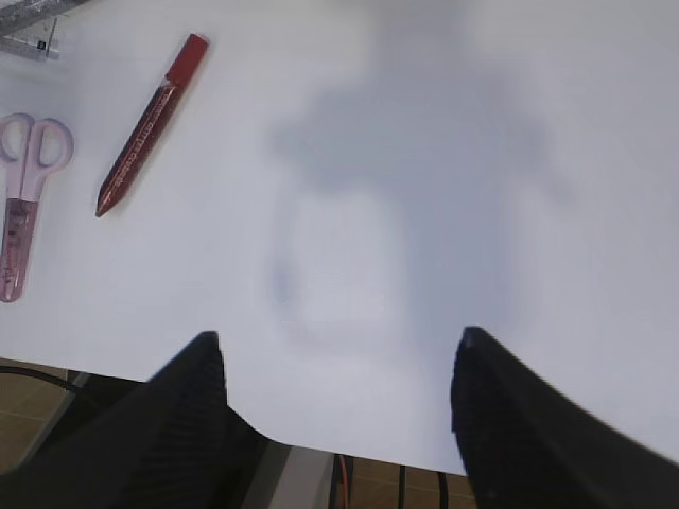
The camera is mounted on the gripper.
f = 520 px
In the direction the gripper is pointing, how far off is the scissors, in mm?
234 mm
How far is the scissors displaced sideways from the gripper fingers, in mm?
197 mm to the left
